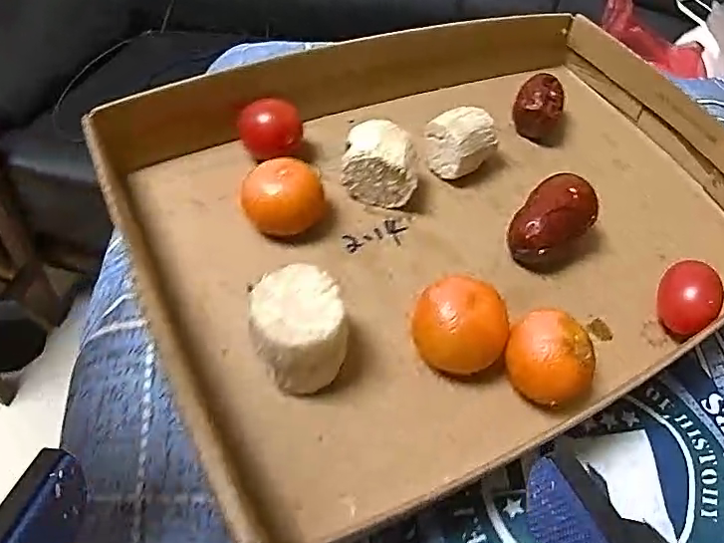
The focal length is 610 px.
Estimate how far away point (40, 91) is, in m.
0.976
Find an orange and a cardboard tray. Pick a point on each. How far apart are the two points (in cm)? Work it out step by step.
Orange: at (461, 318), depth: about 19.6 cm
Cardboard tray: at (306, 475), depth: about 18.7 cm
Gap across the image: about 7.1 cm
Depth gap = 19.6 - 18.7 = 0.9 cm
Distance = sqrt(gap across the image^2 + depth gap^2) = sqrt(7.1^2 + 0.9^2) = 7.2 cm
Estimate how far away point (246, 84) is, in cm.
27.8
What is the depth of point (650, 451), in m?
0.194
